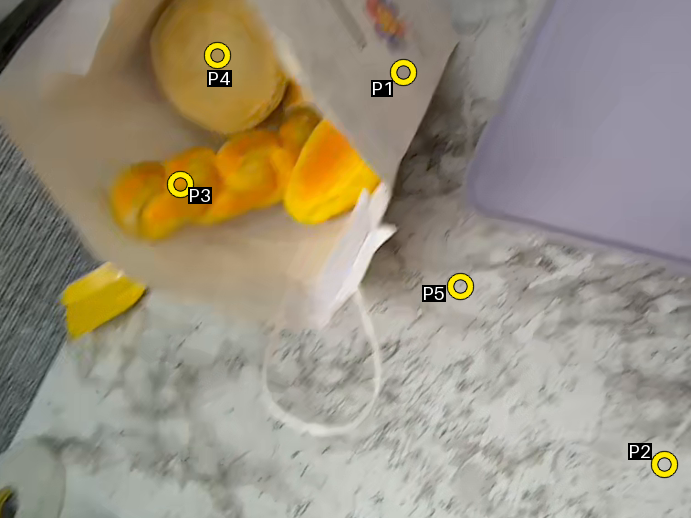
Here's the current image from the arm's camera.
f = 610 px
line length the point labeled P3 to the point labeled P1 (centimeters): 16
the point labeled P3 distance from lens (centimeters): 44
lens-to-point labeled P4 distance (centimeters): 43
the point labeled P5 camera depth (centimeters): 44
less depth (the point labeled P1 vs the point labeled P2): point labeled P2
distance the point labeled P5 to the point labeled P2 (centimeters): 19
